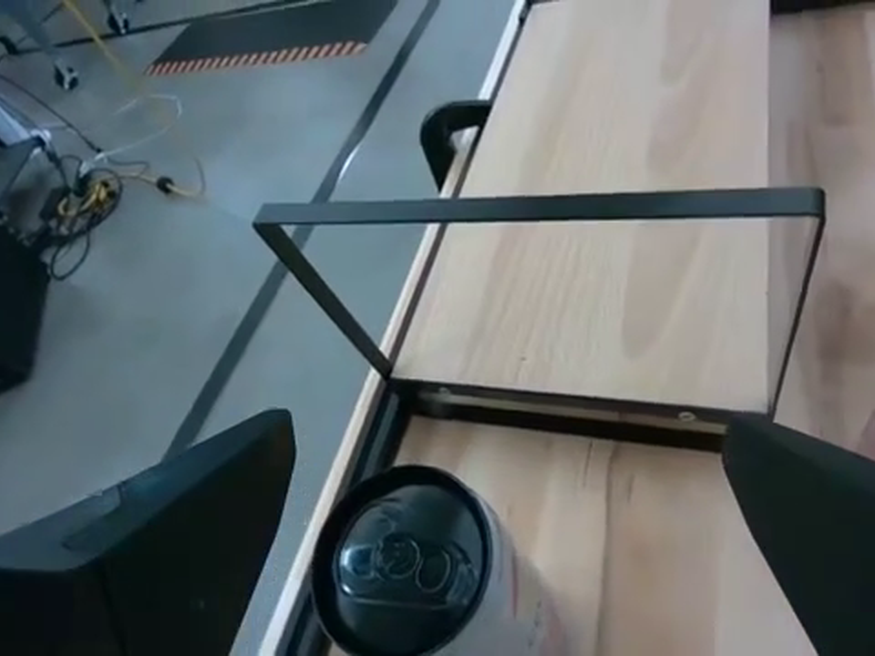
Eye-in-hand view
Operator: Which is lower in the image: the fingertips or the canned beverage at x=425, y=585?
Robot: The canned beverage at x=425, y=585 is lower in the image.
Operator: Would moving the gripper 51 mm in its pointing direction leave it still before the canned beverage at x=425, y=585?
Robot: No.
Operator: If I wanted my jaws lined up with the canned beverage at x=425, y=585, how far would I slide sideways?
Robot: That's 19 mm left.
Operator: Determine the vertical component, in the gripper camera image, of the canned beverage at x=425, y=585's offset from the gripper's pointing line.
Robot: It's 64 mm down.
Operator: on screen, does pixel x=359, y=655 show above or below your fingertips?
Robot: Pixel x=359, y=655 appears below the fingertips in the image.
